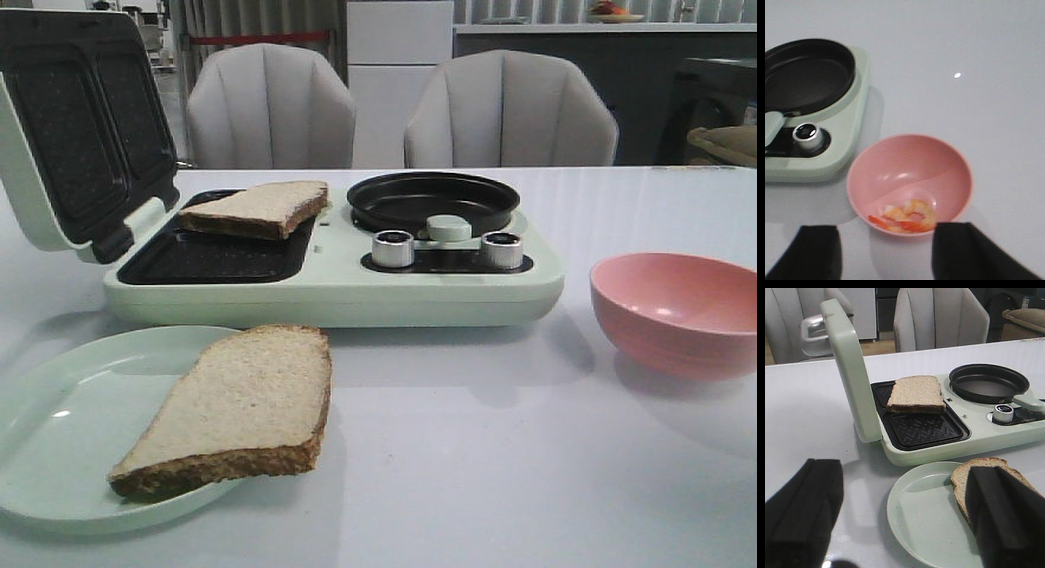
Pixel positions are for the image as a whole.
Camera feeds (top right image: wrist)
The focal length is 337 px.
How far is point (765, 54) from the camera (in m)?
0.511
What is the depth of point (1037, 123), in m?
0.459
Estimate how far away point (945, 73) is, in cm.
55.3
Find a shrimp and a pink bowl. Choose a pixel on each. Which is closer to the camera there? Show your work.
Shrimp: at (908, 217), depth ≈ 36.5 cm
Pink bowl: at (910, 175), depth ≈ 40.7 cm
Comparison: 36.5 < 40.7
Answer: shrimp
